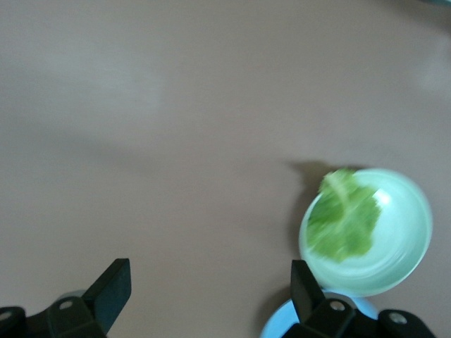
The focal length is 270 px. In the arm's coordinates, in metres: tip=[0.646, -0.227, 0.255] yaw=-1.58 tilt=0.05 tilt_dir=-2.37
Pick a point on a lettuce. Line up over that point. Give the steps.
Lettuce: at (345, 214)
Spot straight below the gripper: (214, 191)
Error right in the picture ≈ 0.193 m
Error up in the picture ≈ -0.033 m
Picture right, in the arm's axes = (cos(yaw), sin(yaw)) = (cos(-1.58), sin(-1.58)) = (-0.009, -1.000)
Picture up, in the arm's axes = (-sin(yaw), cos(yaw)) = (1.000, -0.009)
Move = error right × picture right + error up × picture up = 0.193 × (-0.009, -1.000) + (-0.033) × (1.000, -0.009) = (-0.035, -0.193) m
New position = tip + move = (0.646, -0.227) + (-0.035, -0.193) = (0.611, -0.420) m
Distance to move = √((-0.035)² + (-0.193)²) = 0.196 m
Lined up before the move (within 0.02 m)? 0.196 ≥ 0.02, so no
